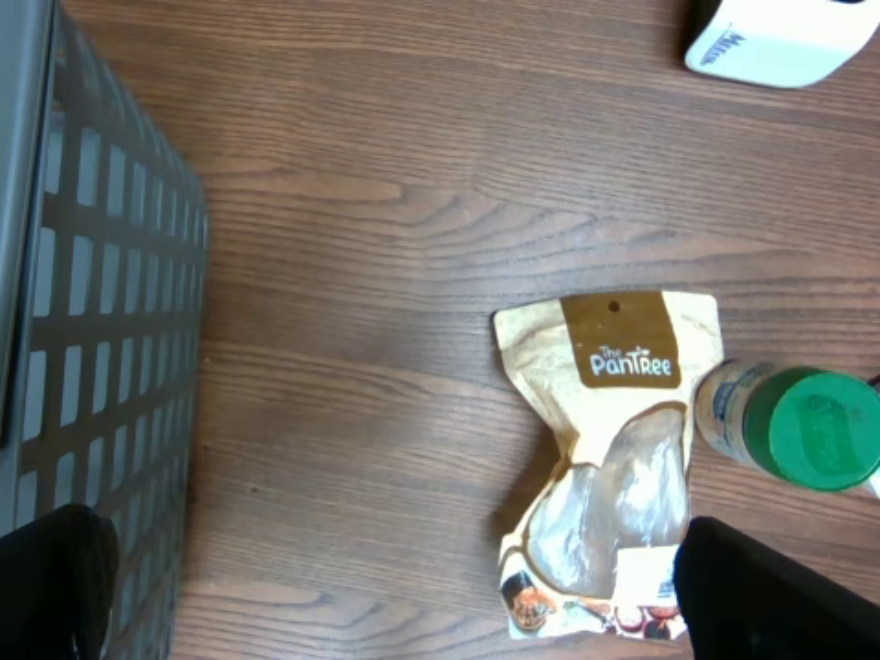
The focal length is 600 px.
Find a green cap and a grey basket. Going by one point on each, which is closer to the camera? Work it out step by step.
Green cap: at (814, 415), depth: about 32.0 cm
Grey basket: at (4, 208), depth: about 13.2 cm
Compare the depths: 13.2 < 32.0
Closer to the camera: grey basket
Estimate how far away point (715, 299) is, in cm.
40.4
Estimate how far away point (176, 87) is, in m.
0.404
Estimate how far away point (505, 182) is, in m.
0.404
